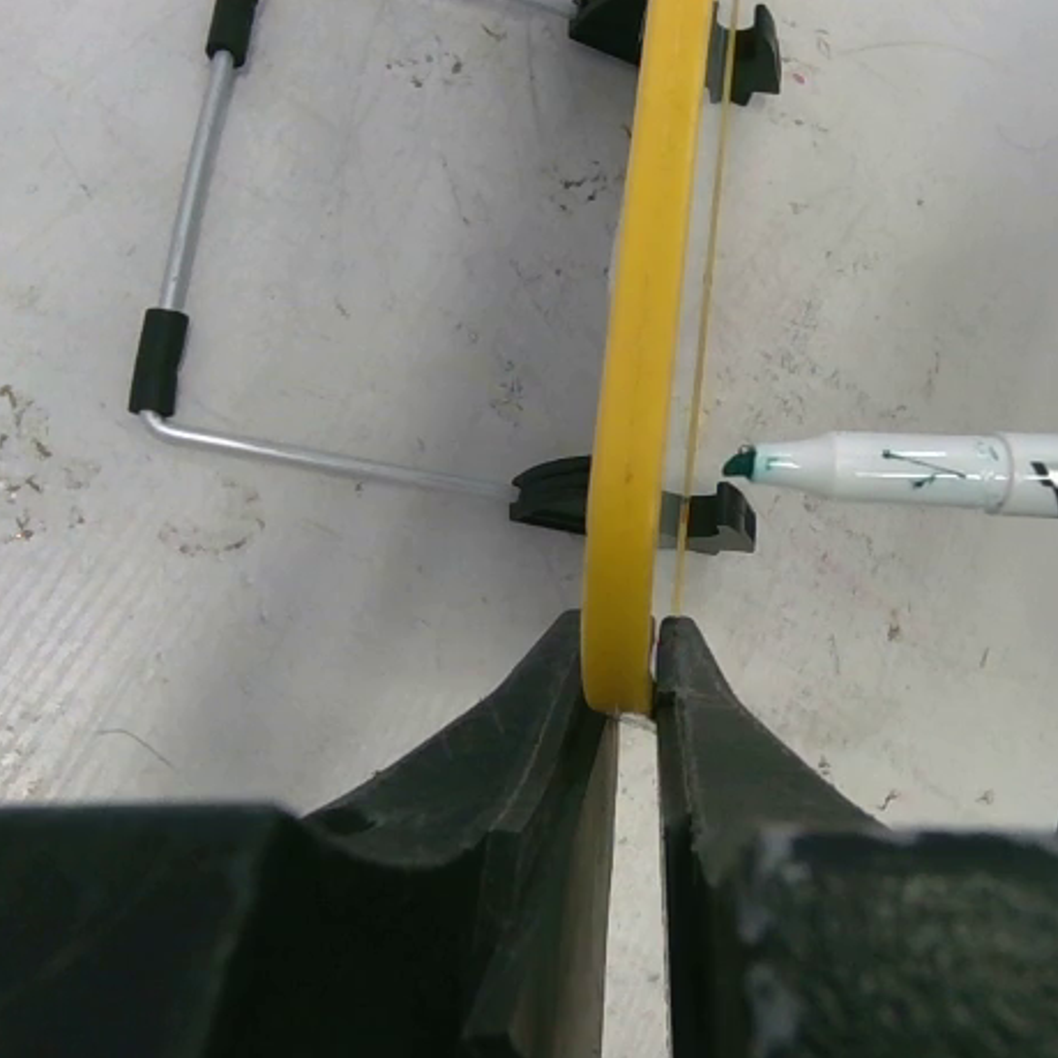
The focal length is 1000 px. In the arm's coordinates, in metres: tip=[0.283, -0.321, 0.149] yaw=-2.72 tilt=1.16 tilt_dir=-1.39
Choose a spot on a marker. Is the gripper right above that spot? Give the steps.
Marker: pixel (1006, 473)
Going straight down, the gripper lands at: (413, 678)
Offset right in the image ≈ 0.019 m
Offset up in the image ≈ 0.015 m
Image right, in the arm's axes = (cos(yaw), sin(yaw)) = (cos(-2.72), sin(-2.72)) = (-0.912, -0.409)
Image up, in the arm's axes = (-sin(yaw), cos(yaw)) = (0.409, -0.912)
Move = offset right × image right + offset up × image up = 0.019 × (-0.912, -0.409) + 0.015 × (0.409, -0.912) = (-0.011, -0.021) m
Goal = tip + move = (0.283, -0.321) + (-0.011, -0.021) = (0.272, -0.342) m
Distance to move = √((-0.011)² + (-0.021)²) = 0.024 m
Lined up (within 0.02 m)? 0.024 ≥ 0.02, so no
